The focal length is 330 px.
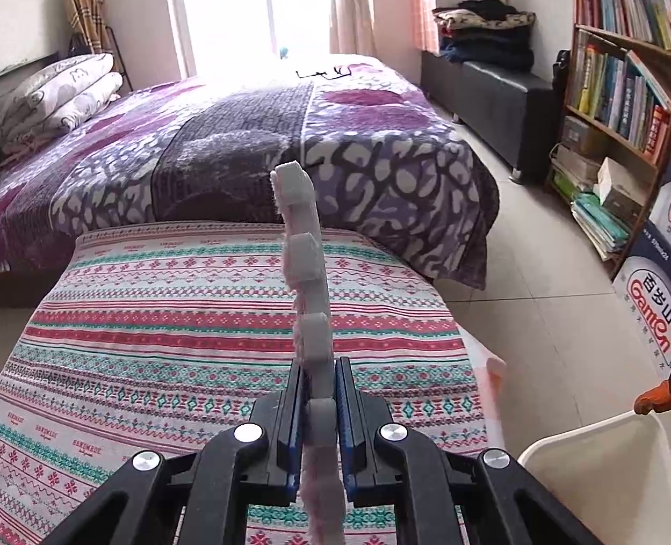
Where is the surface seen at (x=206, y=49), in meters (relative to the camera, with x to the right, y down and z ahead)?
(-0.962, -1.743, 1.986)

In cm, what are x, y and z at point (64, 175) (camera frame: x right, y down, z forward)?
(-62.0, -23.5, 54.9)

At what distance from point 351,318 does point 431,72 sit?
2.112 metres

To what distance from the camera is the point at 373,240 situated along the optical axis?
514mm

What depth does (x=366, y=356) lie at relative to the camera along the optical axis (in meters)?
0.301

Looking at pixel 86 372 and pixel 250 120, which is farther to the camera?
pixel 250 120

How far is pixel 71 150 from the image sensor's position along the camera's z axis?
757 mm

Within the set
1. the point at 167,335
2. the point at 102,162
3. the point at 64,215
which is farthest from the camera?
the point at 102,162

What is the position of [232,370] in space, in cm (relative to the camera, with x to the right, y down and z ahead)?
(-9.8, 9.4, 29.7)

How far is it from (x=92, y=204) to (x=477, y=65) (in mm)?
1539

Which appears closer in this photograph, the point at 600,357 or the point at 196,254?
the point at 196,254

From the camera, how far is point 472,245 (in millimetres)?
515

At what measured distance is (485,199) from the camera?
1.731ft

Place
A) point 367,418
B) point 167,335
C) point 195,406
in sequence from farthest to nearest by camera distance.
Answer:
point 167,335 > point 195,406 > point 367,418

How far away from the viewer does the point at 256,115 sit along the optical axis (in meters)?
0.596

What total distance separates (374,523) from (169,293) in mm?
329

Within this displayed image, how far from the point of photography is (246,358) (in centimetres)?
30.6

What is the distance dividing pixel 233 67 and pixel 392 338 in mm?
2600

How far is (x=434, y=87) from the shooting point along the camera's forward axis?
6.030 ft

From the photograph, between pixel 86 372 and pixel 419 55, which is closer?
pixel 86 372

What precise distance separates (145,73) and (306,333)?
2.866m

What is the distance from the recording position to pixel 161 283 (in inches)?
14.87

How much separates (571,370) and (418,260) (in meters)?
0.429
